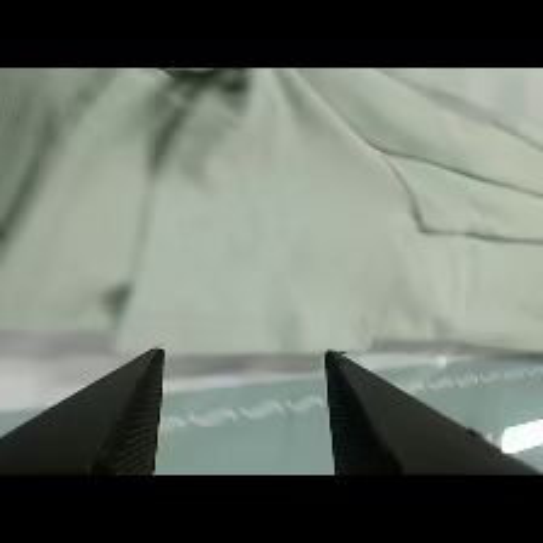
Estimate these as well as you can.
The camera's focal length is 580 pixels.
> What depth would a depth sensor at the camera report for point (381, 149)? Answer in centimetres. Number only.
37.9
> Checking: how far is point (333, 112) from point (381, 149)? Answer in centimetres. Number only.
4.7
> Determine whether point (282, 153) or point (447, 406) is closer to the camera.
point (282, 153)
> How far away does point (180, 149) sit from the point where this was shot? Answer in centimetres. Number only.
30.1
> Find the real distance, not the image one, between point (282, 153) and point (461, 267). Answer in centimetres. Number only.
19.2
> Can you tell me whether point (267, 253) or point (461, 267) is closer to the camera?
point (267, 253)
